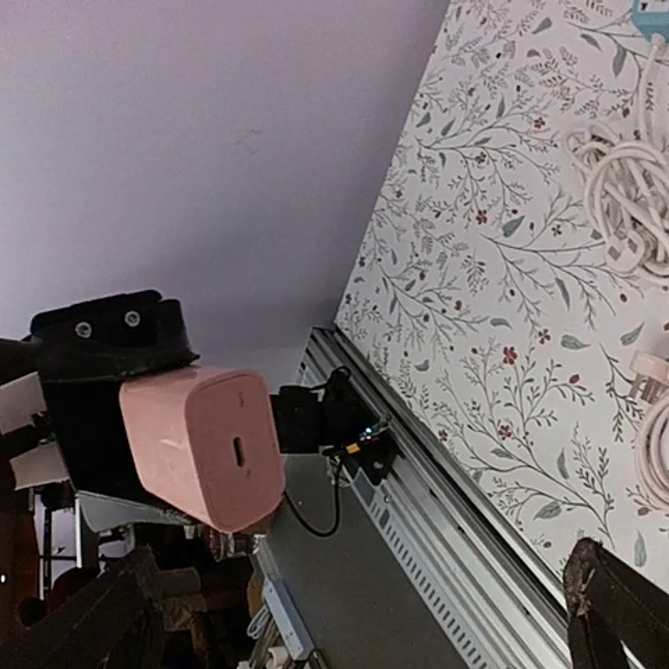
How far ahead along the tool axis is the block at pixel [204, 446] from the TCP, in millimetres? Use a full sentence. The along-axis distance from the fingertips to the block at pixel [204, 446] works out to 26 millimetres.
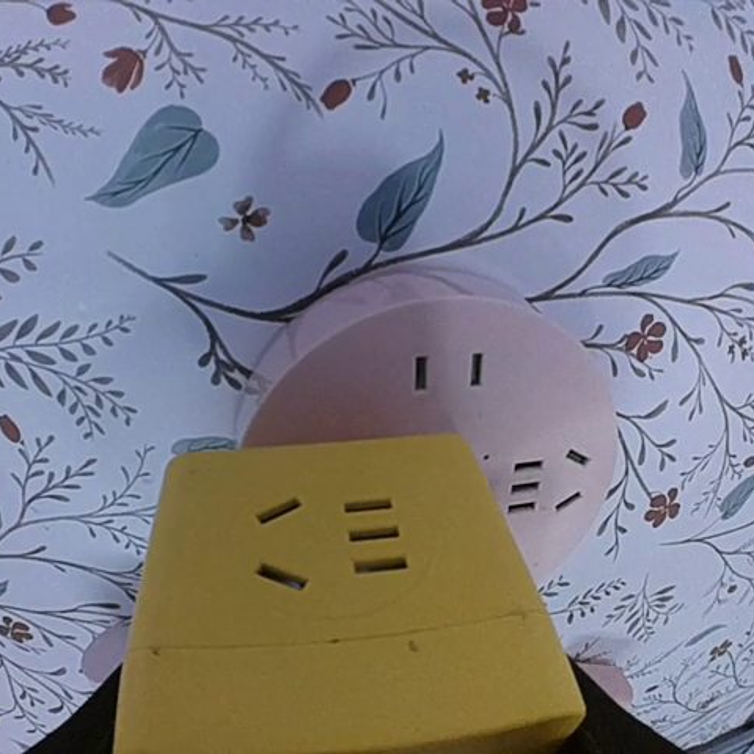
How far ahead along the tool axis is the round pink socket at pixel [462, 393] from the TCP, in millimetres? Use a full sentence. The along-axis distance from the fingertips to the round pink socket at pixel [462, 393] works out to 40 millimetres.
